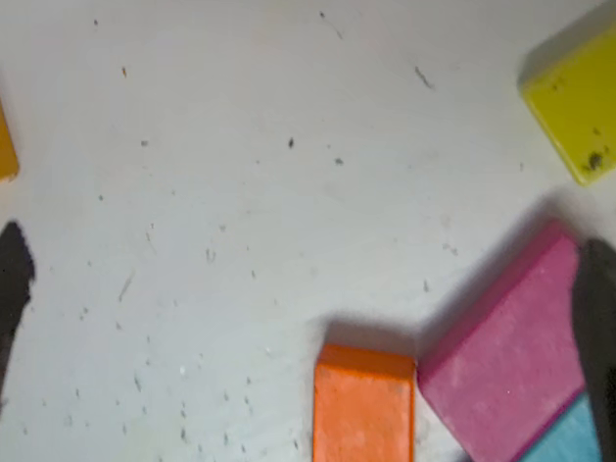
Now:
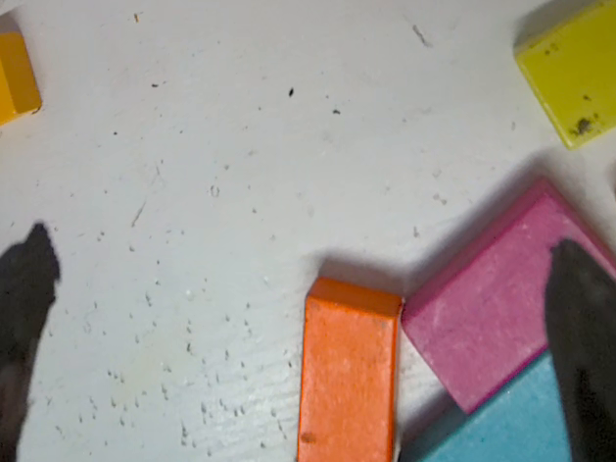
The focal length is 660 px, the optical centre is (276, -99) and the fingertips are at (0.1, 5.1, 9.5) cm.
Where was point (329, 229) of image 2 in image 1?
[335, 289]
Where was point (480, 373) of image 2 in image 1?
[504, 434]
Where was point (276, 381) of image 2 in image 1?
out of view
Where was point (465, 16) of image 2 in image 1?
[468, 55]
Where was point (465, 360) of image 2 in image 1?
[487, 421]
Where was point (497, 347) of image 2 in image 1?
[520, 404]
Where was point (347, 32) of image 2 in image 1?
[347, 78]
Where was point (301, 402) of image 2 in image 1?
out of view
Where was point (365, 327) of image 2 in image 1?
[380, 393]
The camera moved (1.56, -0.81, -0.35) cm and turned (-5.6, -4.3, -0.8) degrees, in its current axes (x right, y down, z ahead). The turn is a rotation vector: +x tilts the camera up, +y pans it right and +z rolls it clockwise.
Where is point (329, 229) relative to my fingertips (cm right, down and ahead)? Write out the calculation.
In image 1: (335, 289)
Lens distortion: small
Corrected for the turn = (335, 289) rotated by (5.6, 4.3, 0.8) degrees = (376, 211)
Parallax in x = 376 - 329 = 47 px
Pixels from centre = 376 - 276 = 100 px
Depth = (focal length * move right - pixels from centre * move ahead) / parallax = (660 * 1.56 - 100 * (-0.35)) / 47 = (1029.6 - (-35)) / 47 = 1064.6 / 47 = 22.7 cm
Right of the camera: about 1.8 cm
Down from the camera: about 10.4 cm
From the fingertips = (right, down, depth) - fingertips = (1.8, 10.4, 22.7) - (0.1, 5.1, 9.5) = (1.7, 5.3, 13.2) cm
Between the fingers? no
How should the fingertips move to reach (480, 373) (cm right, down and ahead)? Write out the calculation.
In image 1: (504, 434)
Lens distortion: small
Corrected for the turn = (504, 434) rotated by (5.6, 4.3, 0.8) degrees = (536, 351)
Parallax in x = 536 - 480 = 56 px
Pixels from centre = 536 - 276 = 260 px
Depth = (focal length * move right - pixels from centre * move ahead) / parallax = (660 * 1.56 - 260 * (-0.35)) / 56 = (1029.6 - (-91)) / 56 = 1120.6 / 56 = 20.0 cm
Right of the camera: about 6.2 cm
Down from the camera: about 13.3 cm
From the fingertips = (right, down, depth) - fingertips = (6.2, 13.3, 20.0) - (0.1, 5.1, 9.5) = (6.1, 8.2, 10.5) cm
Between the fingers? no
